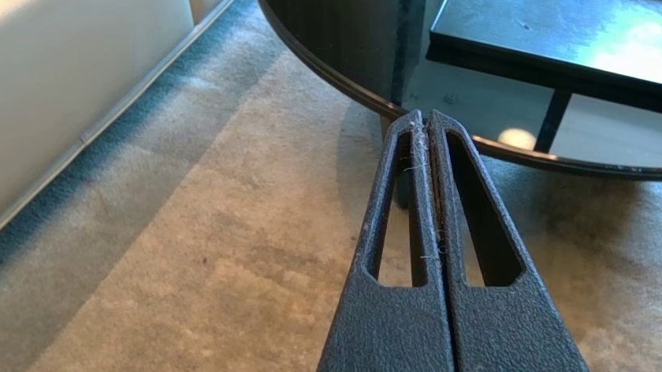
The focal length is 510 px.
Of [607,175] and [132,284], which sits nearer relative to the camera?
[607,175]

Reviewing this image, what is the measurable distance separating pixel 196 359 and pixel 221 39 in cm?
82.7

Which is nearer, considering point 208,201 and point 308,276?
point 308,276

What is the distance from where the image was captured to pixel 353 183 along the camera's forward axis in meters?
1.042

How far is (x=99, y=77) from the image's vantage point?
93.1 centimetres

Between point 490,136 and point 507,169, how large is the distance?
0.564 meters

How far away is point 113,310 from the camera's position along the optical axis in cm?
89.8

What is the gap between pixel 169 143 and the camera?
1127 mm

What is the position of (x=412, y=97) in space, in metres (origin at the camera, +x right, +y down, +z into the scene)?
(0.089, -0.095, 0.551)

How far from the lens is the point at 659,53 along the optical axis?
0.582 metres

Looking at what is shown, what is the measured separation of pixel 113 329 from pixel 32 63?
430mm

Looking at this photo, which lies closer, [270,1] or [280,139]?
[270,1]

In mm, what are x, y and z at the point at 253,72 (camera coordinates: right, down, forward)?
(-187, -276, 1264)

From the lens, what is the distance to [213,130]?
1146 millimetres

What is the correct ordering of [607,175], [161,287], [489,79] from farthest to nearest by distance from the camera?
[161,287] > [489,79] > [607,175]

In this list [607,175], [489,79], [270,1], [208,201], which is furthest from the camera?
[208,201]

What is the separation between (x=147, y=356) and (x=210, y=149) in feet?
1.422

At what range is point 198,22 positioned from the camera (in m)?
1.179

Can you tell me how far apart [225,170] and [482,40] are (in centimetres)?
63.1

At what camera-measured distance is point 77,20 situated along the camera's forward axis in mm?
843

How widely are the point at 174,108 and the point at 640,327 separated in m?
1.028

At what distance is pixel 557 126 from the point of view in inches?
20.47

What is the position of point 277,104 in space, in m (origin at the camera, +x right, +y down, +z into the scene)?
(-0.120, -0.186, 1.191)
